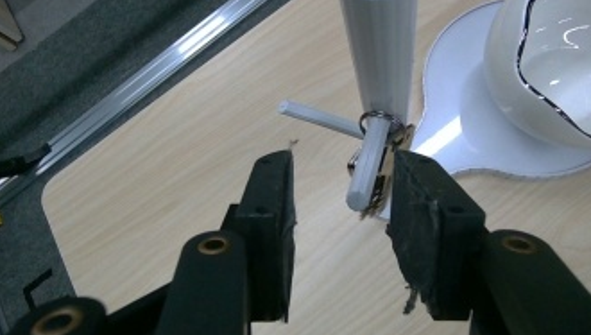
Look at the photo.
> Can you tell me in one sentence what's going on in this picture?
A black two-fingered gripper is over a light tabletop, facing a grey post with pegs and a metal ring on it, with a white bowl off to the right.
> What is the distance between the upright post at x=376, y=29 and the glossy white bowl at x=577, y=65, measured point to point? No need to be exact. Tell me briefly.
Best guess: 31 cm.
> Report the depth value at the upright post at x=376, y=29. No need to be exact. Tell me briefly.
Around 10 cm.
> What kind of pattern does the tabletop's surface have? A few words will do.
Pale wood grain
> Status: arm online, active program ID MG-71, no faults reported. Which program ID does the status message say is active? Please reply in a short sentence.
The active program ID is MG-71.
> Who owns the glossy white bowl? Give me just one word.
Unknown
